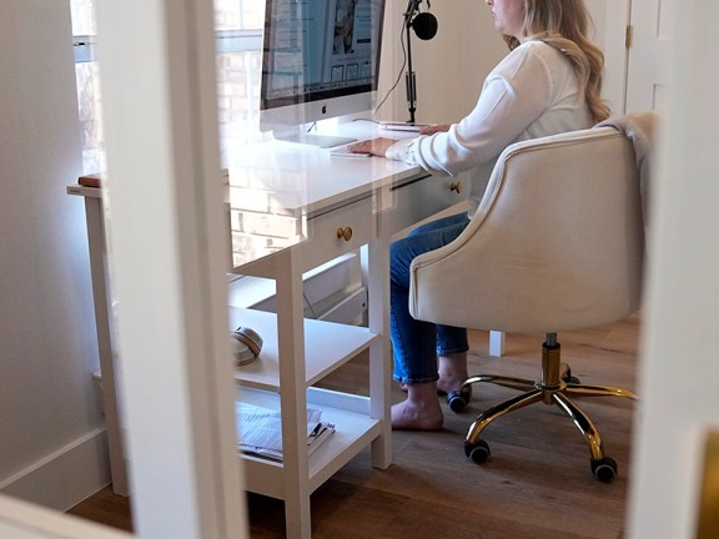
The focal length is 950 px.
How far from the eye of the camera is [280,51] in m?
2.41

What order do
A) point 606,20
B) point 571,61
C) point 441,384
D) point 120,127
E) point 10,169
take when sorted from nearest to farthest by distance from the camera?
1. point 120,127
2. point 10,169
3. point 571,61
4. point 441,384
5. point 606,20

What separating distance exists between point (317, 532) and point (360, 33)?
1397 mm

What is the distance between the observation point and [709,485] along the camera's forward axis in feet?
0.98

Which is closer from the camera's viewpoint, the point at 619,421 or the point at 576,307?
the point at 576,307

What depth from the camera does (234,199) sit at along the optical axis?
1.94 meters

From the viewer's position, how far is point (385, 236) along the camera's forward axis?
7.80 ft

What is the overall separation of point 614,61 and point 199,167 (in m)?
3.62

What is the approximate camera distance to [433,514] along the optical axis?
2186 mm

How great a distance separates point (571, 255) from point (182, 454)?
184 centimetres

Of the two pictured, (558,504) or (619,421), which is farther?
(619,421)

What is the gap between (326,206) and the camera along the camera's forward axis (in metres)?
2.11

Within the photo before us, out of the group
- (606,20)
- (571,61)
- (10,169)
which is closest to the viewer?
(10,169)

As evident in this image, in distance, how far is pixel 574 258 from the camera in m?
2.17

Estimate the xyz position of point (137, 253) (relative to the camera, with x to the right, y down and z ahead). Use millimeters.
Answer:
(-93, -6, 410)

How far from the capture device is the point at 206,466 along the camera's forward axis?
1.41 feet

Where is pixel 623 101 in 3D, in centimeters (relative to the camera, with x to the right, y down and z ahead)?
(107, -68, 380)

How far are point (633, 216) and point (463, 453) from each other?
779mm

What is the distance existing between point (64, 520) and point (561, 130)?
207 centimetres

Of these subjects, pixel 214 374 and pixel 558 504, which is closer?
pixel 214 374

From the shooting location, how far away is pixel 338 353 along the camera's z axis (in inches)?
89.8

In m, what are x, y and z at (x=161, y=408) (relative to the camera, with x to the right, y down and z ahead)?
(-0.09, 0.06, 0.42)

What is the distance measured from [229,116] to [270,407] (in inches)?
29.3
